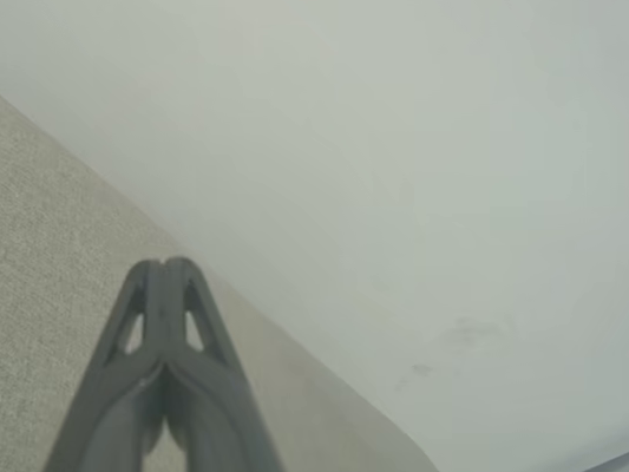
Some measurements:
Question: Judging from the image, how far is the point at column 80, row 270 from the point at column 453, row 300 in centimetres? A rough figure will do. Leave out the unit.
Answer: 66

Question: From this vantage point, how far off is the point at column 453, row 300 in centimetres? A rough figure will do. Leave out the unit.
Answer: 89

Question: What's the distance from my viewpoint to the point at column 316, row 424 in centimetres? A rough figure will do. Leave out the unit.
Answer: 46

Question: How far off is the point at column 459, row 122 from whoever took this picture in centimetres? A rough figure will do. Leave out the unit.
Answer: 72

